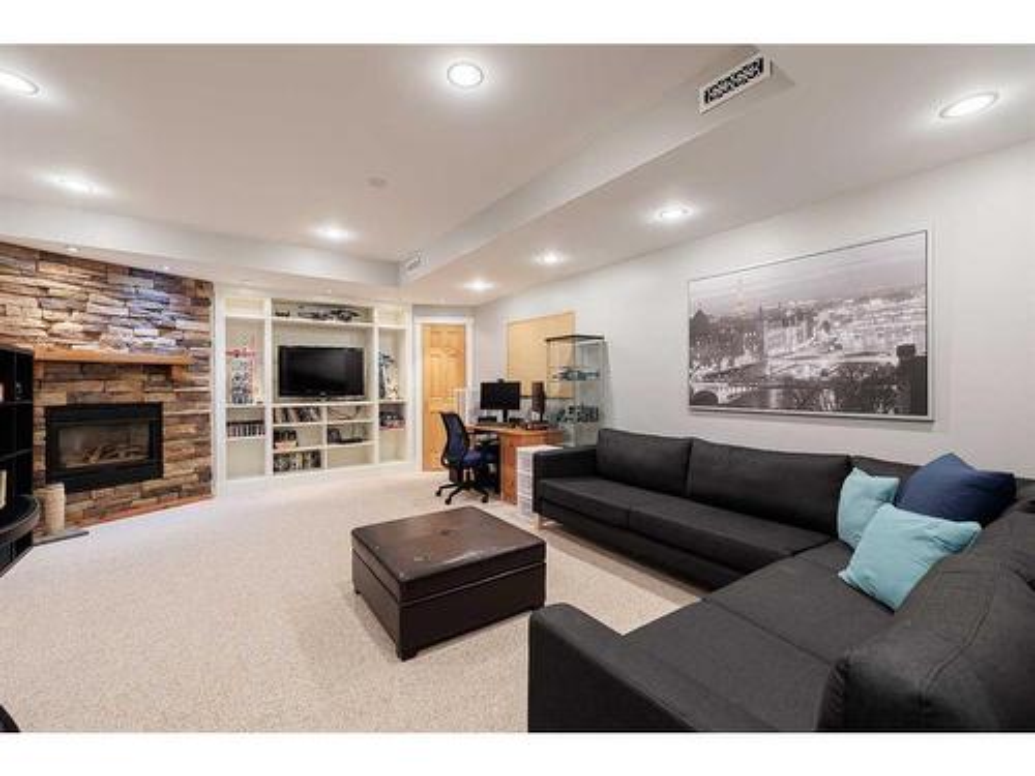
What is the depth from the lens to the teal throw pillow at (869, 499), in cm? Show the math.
Edges: (895, 476), (844, 543)
Physical size parallel to the image plane ≈ 40.5 cm
Size in the image = √((895 − 844)² + (543 − 476)²) = 84 px
Focal length ≈ 440 px
Distance = focal length × physical size / size in the image = 440 × 40.5 / 84 = 212.1 cm
